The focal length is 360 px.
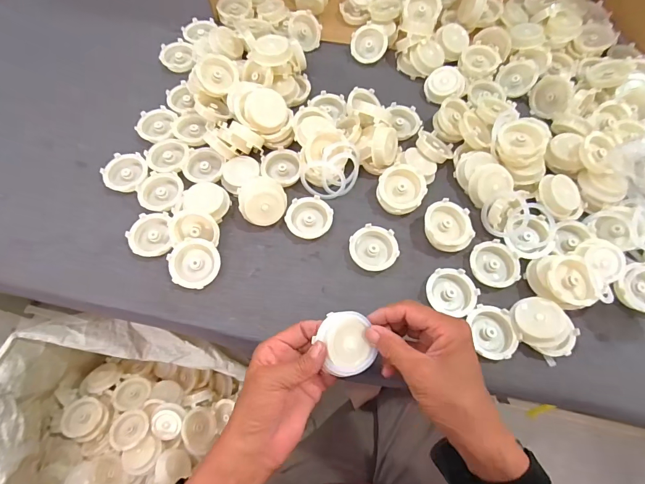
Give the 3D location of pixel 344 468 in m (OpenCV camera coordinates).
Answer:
(0.029, 0.303, 0.474)

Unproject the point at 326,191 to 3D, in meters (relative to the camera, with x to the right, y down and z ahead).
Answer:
(0.005, -0.068, 0.475)

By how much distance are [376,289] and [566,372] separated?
0.230 m

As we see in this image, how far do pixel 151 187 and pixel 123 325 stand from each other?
0.229m

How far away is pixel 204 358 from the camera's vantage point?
0.554 m

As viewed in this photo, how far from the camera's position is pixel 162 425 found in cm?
57.2

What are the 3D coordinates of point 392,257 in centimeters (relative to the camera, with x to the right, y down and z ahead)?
(8.6, 1.9, 43.3)

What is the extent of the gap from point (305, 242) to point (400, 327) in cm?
16.6

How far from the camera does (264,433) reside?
0.967 ft

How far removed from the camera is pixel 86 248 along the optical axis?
1.488 feet

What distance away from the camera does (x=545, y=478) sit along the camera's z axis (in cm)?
27.7

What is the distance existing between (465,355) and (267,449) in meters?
0.182

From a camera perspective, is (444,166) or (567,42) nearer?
(444,166)

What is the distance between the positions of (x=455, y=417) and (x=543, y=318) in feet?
0.616

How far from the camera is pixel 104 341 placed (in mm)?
532

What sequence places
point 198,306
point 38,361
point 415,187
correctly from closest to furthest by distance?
point 198,306, point 415,187, point 38,361

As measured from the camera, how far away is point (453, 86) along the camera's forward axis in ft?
1.745

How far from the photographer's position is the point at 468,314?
1.342ft

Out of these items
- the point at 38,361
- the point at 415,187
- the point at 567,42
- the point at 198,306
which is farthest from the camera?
the point at 567,42

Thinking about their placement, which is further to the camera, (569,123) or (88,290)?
(569,123)

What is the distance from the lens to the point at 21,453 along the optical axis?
473 mm

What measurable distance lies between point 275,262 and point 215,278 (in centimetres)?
7.5

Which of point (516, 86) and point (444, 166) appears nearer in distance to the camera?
point (444, 166)
